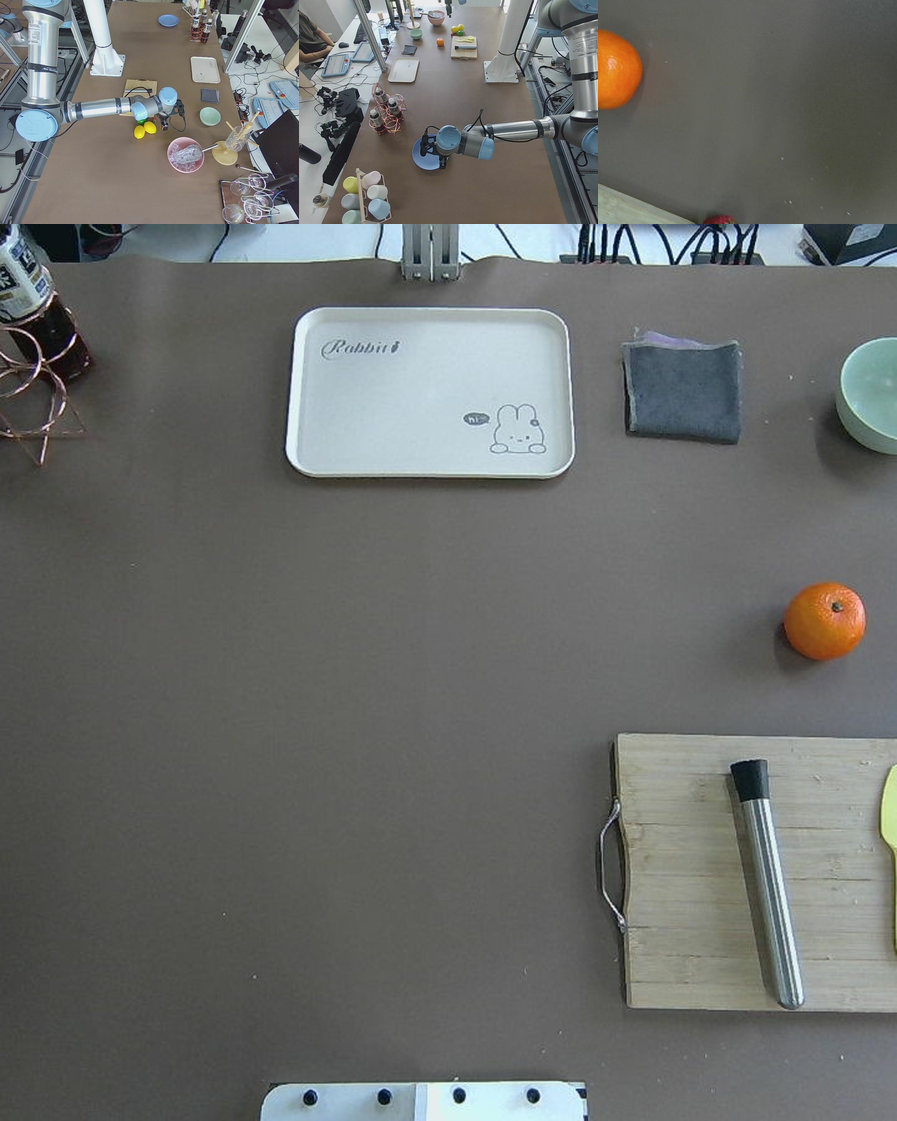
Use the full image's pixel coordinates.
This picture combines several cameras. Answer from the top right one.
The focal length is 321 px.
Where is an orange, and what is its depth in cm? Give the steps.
Pixel: (598, 68)
Opposite edges: (598, 29), (598, 109)
Size in the image = 109 - 29 = 80 px
Real size ~ 7.1 cm
Distance from the camera = focal length * real size / size in the image = 321 * 7.1 / 80 = 28.5 cm
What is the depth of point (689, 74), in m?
0.314
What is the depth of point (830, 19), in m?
0.284
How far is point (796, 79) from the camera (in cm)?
29.1
